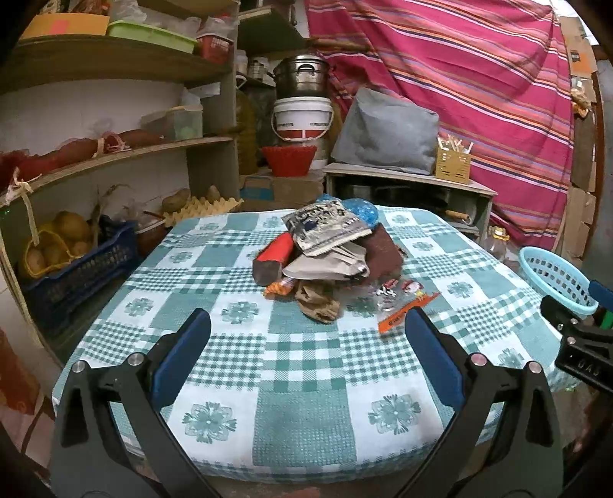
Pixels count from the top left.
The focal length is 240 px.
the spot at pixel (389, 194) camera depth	1189 millimetres.
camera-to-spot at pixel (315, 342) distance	238 millimetres.
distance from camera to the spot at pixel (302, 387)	186 millimetres.
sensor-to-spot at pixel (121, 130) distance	524 millimetres.
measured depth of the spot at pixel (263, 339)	240 millimetres.
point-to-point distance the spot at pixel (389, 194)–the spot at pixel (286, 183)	602 millimetres.
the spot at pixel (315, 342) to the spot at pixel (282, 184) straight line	738 millimetres.
